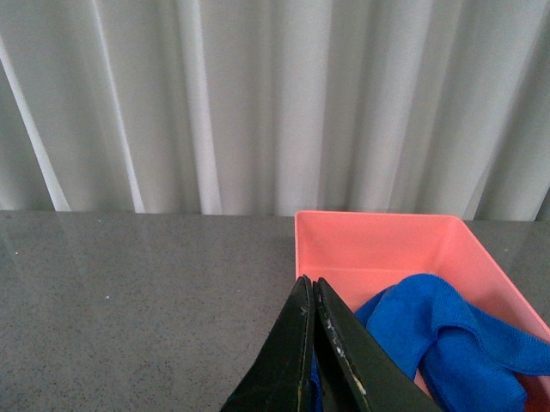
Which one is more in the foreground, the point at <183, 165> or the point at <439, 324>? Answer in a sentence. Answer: The point at <439, 324> is nearer.
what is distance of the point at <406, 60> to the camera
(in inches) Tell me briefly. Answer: 20.2 in, roughly.
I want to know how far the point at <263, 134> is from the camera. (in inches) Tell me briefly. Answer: Maybe 24.6 in.
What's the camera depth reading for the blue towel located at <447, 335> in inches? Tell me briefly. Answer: 13.4 in or so.
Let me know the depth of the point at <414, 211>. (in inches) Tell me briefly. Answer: 28.0 in.
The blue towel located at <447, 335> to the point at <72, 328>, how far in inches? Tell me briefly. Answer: About 17.4 in, straight-line.
